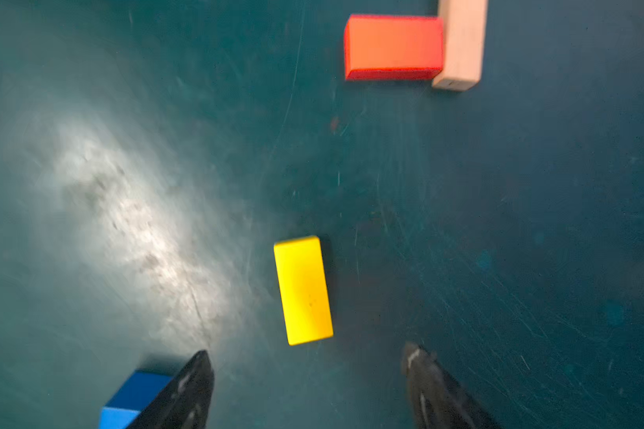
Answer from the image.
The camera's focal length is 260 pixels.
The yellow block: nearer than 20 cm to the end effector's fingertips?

yes

